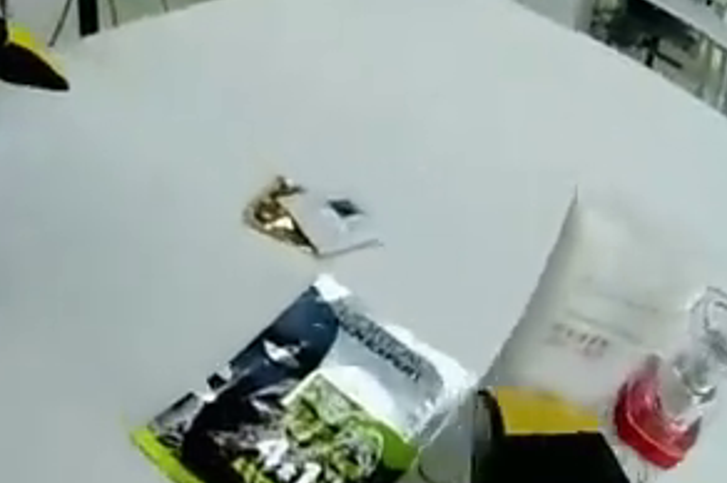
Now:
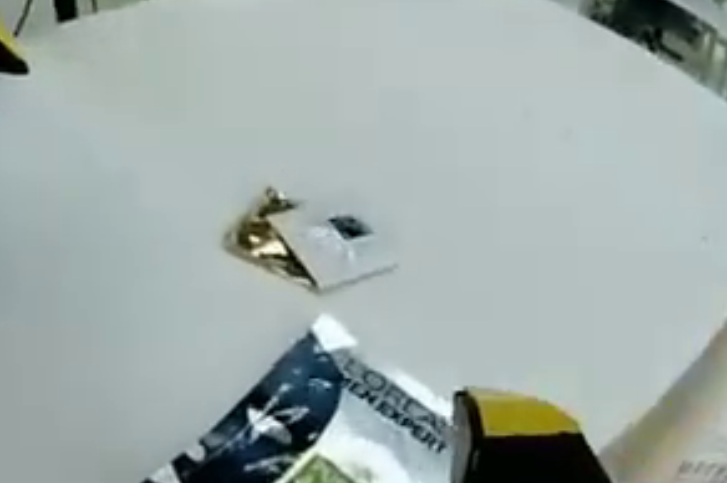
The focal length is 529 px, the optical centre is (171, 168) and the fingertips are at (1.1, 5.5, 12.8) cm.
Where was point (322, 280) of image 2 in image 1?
[322, 247]
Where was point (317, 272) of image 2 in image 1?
[318, 242]
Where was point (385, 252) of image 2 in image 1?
[373, 228]
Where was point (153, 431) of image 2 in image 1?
[184, 360]
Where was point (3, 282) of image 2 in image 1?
[60, 255]
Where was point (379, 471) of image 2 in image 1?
[368, 391]
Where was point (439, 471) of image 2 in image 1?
[416, 396]
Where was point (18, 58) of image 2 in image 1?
[60, 76]
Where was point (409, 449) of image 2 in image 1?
[392, 376]
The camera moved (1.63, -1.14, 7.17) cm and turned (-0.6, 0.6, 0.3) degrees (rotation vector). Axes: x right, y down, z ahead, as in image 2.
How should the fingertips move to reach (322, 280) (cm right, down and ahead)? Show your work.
Same point in image 1: (322, 247)
Lens distortion: small
Without the rotation = (322, 247) rotated by (0.6, -0.6, -0.3) degrees = (316, 240)
Parallax in y = 240 - 280 = -40 px
Pixels from centre = 240 - 168 = 72 px
Depth = (focal length × move down - pixels from centre × move ahead) / parallax = (529 × (-1.14) - 72 × 7.17) / (-40) = (-603.06 - 516.24) / (-40) = -1119.3 / (-40) = 28.0 cm
Right of the camera ≈ 8.4 cm
Down from the camera ≈ 6.2 cm
From the fingertips = (right, down, depth) - fingertips = (8.4, 6.2, 28.0) - (1.1, 5.5, 12.8) = (7.3, 0.7, 15.2) cm
If I closed now, would that point be between the fingertips? no
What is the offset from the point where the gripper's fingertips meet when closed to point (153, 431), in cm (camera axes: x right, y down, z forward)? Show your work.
Same point in image 1: (184, 360)
Lens distortion: too large to triangulate
Depth by eye ≈ 20.9 cm
Right of the camera ≈ -0.8 cm
Down from the camera ≈ 11.4 cm
From the fingertips = (right, down, depth) - fingertips = (-0.8, 11.4, 20.9) - (1.1, 5.5, 12.8) = (-1.9, 5.9, 8.1) cm
If I closed now, would that point be between the fingertips? no
